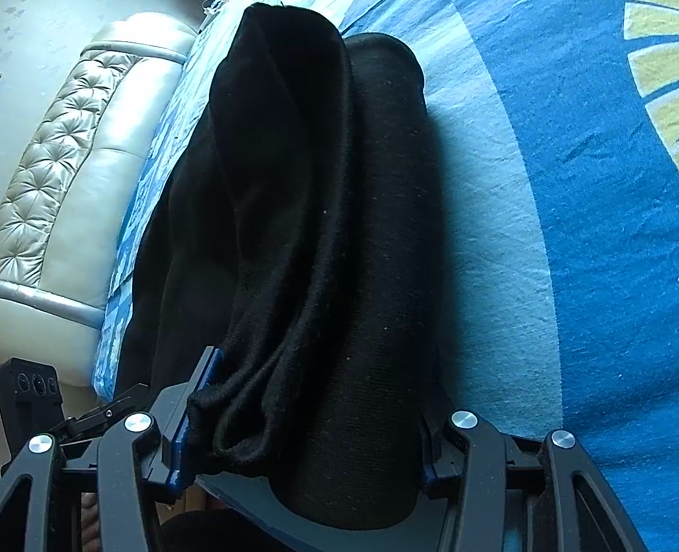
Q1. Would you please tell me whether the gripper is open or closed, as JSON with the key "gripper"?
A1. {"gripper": "open"}

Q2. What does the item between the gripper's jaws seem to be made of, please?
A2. Soft fabric

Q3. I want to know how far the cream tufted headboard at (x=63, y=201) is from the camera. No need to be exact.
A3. 37 inches

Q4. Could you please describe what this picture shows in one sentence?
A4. A gripper's two jaws are on either side of a folded black cloth item lying on a bed with a blue patterned cover.

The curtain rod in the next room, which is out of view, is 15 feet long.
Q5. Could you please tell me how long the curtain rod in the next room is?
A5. 15 feet

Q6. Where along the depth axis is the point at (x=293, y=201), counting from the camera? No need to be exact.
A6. 4 inches

